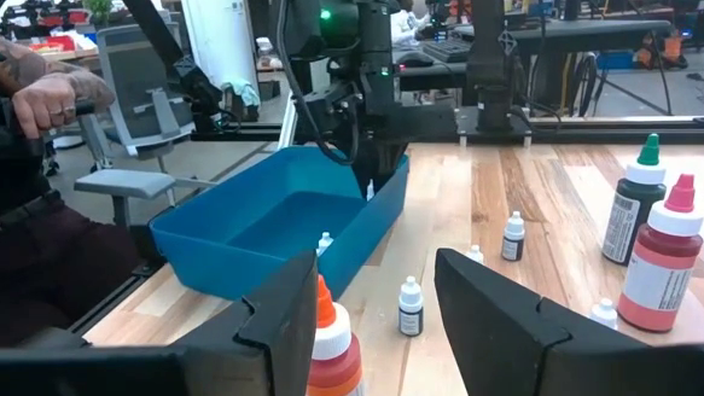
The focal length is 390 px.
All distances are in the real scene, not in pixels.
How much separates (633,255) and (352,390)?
9.24 inches

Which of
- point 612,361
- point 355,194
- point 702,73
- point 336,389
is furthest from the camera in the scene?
point 702,73

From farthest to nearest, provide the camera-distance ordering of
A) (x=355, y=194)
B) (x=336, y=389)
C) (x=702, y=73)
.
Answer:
1. (x=702, y=73)
2. (x=355, y=194)
3. (x=336, y=389)

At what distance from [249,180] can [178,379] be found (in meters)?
0.457

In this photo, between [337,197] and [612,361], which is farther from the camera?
[337,197]

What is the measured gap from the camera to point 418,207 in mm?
509

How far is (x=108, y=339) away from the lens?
0.326 m

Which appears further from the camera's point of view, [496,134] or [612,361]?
[496,134]

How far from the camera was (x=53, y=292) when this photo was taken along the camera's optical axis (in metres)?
0.415

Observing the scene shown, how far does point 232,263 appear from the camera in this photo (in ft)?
1.092

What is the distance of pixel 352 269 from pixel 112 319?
0.224 metres

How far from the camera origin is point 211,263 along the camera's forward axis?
350 mm

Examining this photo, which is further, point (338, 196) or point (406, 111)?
point (338, 196)

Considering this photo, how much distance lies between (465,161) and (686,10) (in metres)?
3.984

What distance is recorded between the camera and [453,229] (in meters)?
0.454

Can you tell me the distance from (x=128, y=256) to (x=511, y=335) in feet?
1.584

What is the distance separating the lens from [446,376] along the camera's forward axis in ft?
0.903

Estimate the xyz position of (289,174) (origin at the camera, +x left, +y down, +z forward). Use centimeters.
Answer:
(8.9, -3.4, 55.3)

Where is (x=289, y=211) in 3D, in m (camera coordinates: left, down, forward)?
(0.084, 0.018, 0.524)

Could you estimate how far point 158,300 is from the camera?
0.371 metres

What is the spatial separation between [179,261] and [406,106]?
0.861 feet

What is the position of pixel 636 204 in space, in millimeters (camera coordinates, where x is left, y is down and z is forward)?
(-246, 6, 346)

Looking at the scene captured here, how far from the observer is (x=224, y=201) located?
442mm
